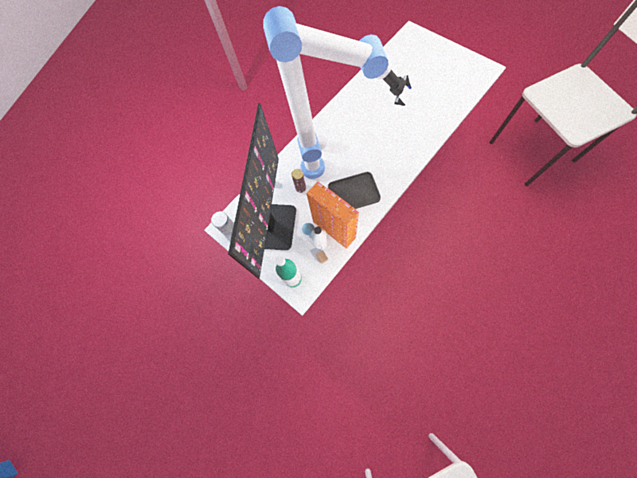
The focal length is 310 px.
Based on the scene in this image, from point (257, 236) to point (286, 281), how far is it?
0.210 m

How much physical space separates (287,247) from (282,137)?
1.270 metres

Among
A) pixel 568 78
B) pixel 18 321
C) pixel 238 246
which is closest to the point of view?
pixel 238 246

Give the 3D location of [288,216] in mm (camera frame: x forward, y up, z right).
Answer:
(1410, 104, -136)

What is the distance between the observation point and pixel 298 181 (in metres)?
1.350

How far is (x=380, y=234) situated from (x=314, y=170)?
77.5cm

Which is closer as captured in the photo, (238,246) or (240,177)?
(238,246)

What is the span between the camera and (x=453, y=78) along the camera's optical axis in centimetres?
161.2

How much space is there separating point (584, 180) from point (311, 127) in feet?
6.481

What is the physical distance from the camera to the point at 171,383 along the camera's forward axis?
181.6cm

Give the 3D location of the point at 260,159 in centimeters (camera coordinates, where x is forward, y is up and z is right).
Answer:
(109.9, 28.2, -20.5)

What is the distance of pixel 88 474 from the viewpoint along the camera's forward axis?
1693 millimetres

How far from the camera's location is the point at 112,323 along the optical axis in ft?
6.428

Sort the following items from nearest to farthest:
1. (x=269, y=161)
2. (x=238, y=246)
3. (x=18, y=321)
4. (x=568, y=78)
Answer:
(x=238, y=246), (x=269, y=161), (x=568, y=78), (x=18, y=321)

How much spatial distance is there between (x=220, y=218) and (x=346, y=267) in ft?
3.026

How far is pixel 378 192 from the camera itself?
4.634ft

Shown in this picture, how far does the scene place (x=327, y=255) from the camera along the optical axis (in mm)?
1346

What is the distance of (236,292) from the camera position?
1966 millimetres

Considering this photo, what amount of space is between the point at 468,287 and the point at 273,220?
127.1 centimetres

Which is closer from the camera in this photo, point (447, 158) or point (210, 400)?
point (210, 400)

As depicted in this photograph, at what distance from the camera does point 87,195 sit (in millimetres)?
2293

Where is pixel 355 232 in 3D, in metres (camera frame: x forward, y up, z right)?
(1.268, 0.028, 0.152)
